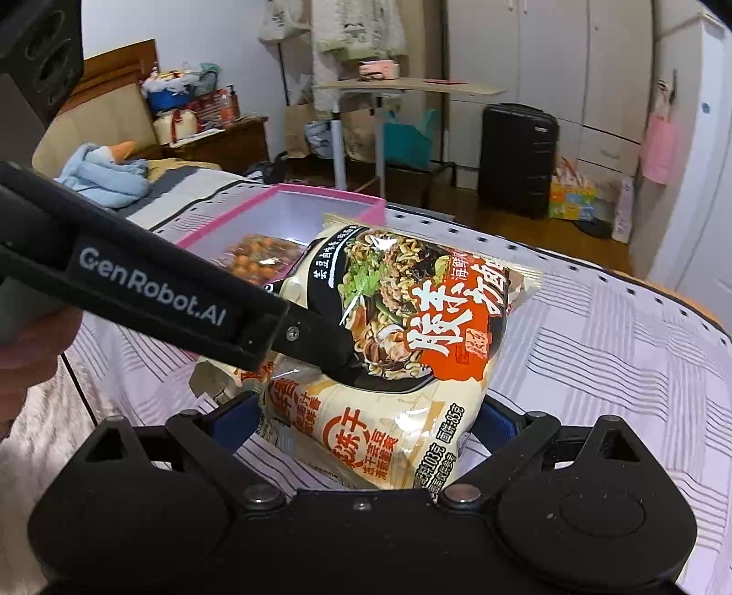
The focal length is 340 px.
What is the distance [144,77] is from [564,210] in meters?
2.108

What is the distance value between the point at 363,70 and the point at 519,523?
1353mm

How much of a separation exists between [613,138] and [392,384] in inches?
73.78

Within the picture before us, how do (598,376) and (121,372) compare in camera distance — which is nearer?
(598,376)

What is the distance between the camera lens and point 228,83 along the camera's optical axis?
1402 millimetres

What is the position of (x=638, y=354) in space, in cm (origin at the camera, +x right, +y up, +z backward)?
(34.8, -4.5, -32.1)

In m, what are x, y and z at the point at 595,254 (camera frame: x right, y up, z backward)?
(1.078, 0.296, -1.279)

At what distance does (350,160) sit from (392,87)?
0.873 m

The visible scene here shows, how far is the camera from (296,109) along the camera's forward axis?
1659 millimetres

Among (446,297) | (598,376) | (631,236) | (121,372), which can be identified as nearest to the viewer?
(446,297)

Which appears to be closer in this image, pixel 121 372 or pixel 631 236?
pixel 121 372

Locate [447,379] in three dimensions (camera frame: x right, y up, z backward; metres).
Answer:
(0.028, -0.020, -0.109)

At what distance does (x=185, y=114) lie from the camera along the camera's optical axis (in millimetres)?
1130

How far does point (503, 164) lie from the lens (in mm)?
1388

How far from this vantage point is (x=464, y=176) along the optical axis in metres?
1.709

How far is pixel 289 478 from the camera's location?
0.270 metres

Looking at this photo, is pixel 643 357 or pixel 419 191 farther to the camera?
pixel 419 191

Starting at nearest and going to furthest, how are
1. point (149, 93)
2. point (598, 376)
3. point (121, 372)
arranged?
point (598, 376), point (121, 372), point (149, 93)

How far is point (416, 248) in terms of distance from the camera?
0.149m

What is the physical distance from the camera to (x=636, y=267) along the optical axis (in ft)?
3.742

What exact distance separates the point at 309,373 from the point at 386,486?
47 mm

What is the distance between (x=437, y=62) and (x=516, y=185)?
801mm

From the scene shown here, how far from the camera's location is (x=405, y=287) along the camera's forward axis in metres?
0.136
